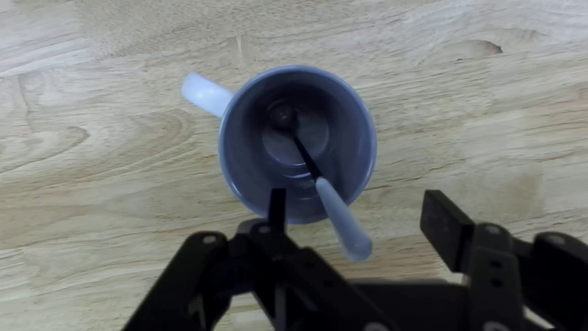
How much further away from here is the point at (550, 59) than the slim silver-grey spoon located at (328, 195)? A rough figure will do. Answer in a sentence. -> The depth offset of the point at (550, 59) relative to the slim silver-grey spoon located at (328, 195) is 0.12 m.
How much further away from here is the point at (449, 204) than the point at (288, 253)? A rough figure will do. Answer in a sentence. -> The depth offset of the point at (449, 204) relative to the point at (288, 253) is 0.04 m.
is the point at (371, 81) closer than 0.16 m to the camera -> No
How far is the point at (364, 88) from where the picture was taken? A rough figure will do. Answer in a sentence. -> The point at (364, 88) has a depth from the camera of 0.30 m.
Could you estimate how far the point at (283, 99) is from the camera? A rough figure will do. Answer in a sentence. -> Relative to the camera, the point at (283, 99) sits at a depth of 0.28 m.
